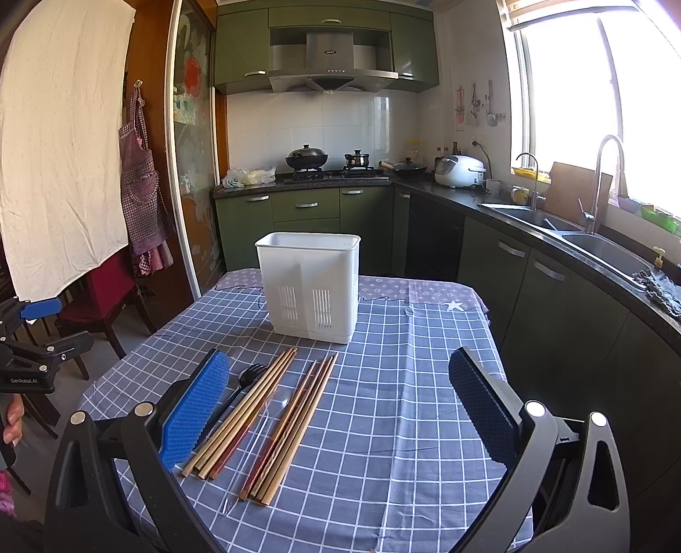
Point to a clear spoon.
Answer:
(272, 410)

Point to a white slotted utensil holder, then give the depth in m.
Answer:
(309, 287), 0.377 m

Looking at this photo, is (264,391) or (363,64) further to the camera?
(363,64)

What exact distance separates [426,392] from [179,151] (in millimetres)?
1524

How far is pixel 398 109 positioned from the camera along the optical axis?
2.092m

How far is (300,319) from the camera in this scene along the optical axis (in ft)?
1.345

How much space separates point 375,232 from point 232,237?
105.3 cm

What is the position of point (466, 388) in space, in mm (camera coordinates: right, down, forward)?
(48, 42, 88)

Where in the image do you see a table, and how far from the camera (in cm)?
(426, 384), 32.9 cm

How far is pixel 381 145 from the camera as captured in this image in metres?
2.209

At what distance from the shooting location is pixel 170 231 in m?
1.195

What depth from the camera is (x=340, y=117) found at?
2057 mm

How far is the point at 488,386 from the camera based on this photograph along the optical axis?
77 millimetres

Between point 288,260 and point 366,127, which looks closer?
point 288,260

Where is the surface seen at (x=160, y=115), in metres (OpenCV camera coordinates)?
(-0.884, -0.800, 0.933)

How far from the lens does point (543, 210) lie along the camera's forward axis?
40.76 inches

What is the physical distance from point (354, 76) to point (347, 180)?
81.4cm

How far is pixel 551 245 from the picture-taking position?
1.973 ft

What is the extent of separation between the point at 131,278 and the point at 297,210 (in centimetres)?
119.4
